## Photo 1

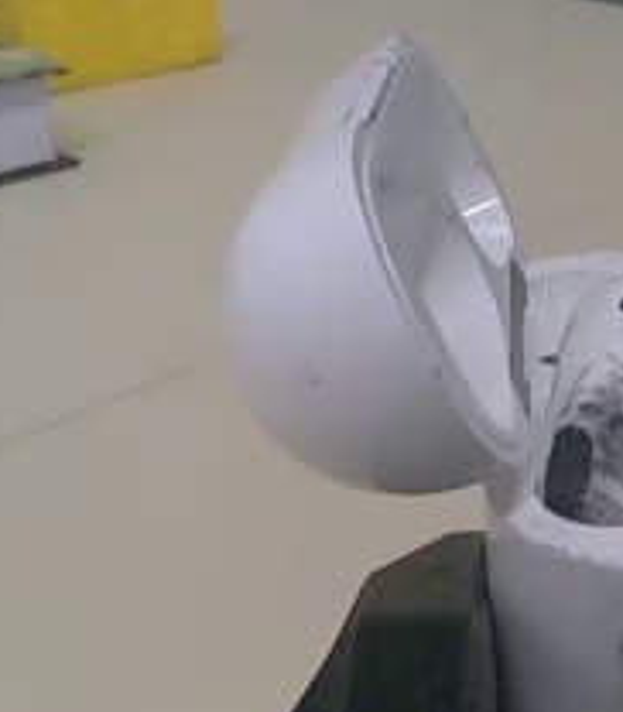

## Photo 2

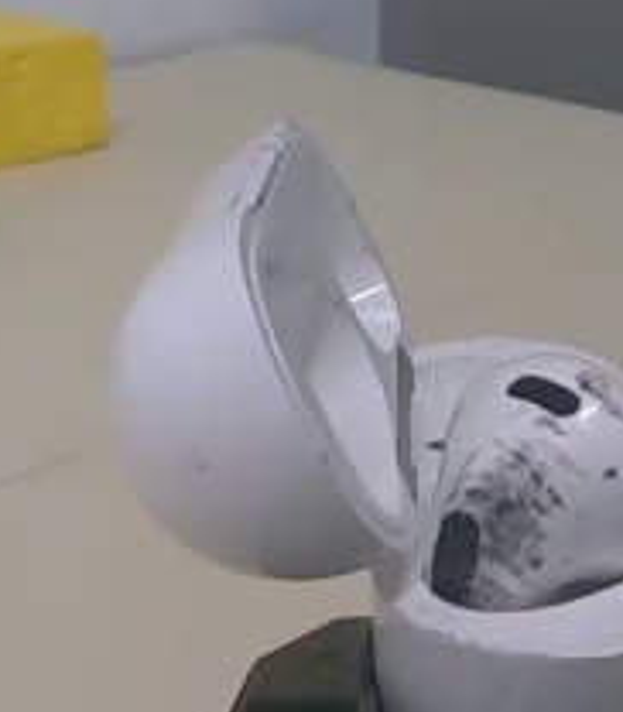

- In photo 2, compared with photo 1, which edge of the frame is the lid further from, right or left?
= right
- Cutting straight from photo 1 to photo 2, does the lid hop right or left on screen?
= left
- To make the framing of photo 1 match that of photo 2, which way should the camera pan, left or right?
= right
